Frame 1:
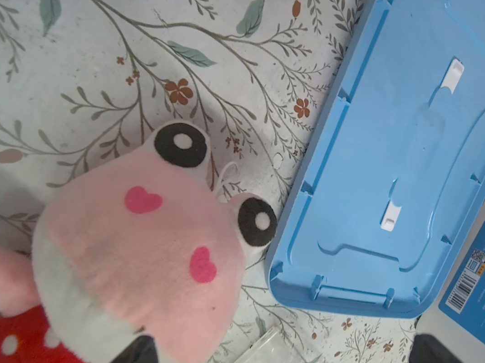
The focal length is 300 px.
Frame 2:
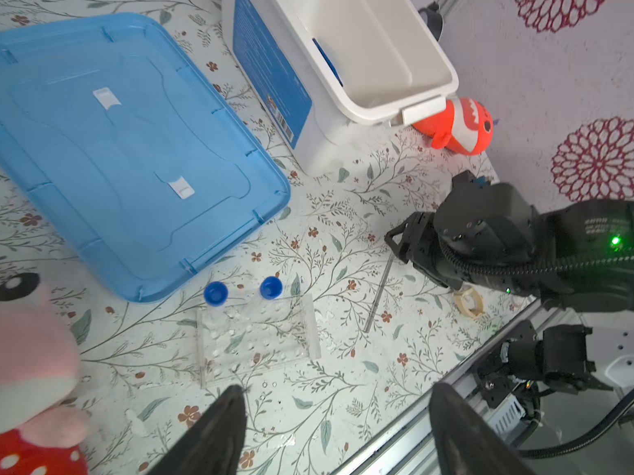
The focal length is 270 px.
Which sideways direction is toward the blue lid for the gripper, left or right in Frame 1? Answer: right
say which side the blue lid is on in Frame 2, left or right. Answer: left
